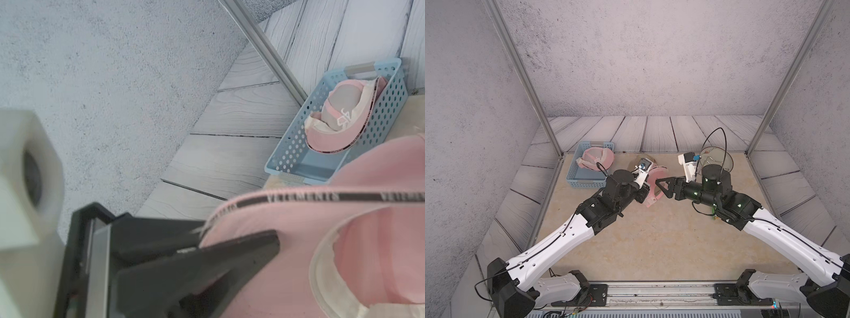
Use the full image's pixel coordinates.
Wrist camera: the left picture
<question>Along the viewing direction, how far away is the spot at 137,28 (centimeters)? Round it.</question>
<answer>Estimated at 64 cm.</answer>
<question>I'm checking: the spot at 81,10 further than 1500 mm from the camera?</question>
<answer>No.</answer>
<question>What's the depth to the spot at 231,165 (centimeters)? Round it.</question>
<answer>About 74 cm from the camera.</answer>
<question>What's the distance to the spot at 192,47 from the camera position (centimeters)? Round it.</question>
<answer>Roughly 70 cm from the viewpoint.</answer>
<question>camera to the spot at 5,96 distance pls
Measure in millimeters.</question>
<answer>560 mm or so.</answer>
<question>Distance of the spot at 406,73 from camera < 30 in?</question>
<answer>Yes.</answer>
